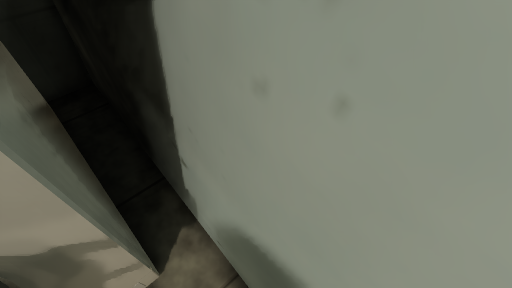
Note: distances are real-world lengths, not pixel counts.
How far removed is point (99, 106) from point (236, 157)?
0.698 meters

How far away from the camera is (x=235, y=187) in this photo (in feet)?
1.037

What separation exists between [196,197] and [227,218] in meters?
0.126

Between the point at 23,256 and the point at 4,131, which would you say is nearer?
the point at 4,131

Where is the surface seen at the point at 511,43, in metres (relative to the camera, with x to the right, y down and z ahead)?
(0.069, -0.027, 0.074)

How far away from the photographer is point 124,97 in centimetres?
56.2

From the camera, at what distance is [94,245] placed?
0.273 metres

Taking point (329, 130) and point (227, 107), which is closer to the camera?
point (329, 130)

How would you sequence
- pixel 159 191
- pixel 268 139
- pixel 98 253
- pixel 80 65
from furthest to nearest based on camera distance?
pixel 80 65
pixel 159 191
pixel 98 253
pixel 268 139

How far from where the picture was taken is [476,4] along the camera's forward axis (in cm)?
7.5

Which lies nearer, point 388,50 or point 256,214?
point 388,50

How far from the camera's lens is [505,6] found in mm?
71

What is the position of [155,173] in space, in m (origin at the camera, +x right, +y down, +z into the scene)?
(-0.262, 0.077, 0.714)

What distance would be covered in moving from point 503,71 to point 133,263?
1.459 ft

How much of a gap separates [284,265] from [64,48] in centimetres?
76.1

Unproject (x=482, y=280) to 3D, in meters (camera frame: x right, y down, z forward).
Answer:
(0.100, 0.060, 0.121)

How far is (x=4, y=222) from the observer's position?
17.0 centimetres

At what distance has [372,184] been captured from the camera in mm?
143

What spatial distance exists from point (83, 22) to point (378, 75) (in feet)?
1.811

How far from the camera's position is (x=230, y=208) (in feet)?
1.248

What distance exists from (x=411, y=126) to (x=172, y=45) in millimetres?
209

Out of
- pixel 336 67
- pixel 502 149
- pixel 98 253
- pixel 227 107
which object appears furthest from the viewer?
pixel 98 253

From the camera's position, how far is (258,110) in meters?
0.191
